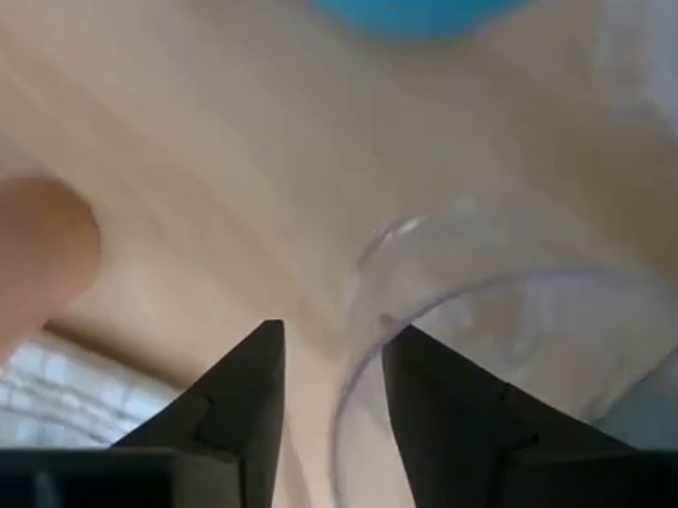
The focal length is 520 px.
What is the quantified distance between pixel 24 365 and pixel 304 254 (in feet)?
0.463

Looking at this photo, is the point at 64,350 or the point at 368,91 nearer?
the point at 368,91

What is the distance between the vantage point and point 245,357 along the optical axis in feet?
0.273

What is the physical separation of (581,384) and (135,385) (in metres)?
0.176

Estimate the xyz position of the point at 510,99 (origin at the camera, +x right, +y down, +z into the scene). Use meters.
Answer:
(0.050, -0.046, 0.158)

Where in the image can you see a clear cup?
[506, 344]

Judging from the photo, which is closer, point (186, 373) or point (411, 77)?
point (411, 77)

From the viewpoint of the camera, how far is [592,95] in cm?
15.8

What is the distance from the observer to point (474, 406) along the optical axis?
71mm

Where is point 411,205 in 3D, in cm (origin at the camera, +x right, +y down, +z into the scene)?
(2.3, -1.6, 16.7)

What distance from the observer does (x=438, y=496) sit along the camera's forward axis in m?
0.080

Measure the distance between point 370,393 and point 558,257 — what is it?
10.6cm

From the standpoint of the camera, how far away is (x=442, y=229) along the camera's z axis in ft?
0.555

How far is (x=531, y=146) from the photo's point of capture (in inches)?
6.37

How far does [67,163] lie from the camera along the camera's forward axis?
165 millimetres

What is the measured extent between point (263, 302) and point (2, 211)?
0.107 m

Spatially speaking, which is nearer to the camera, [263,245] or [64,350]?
[263,245]

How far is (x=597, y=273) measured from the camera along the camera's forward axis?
174 mm
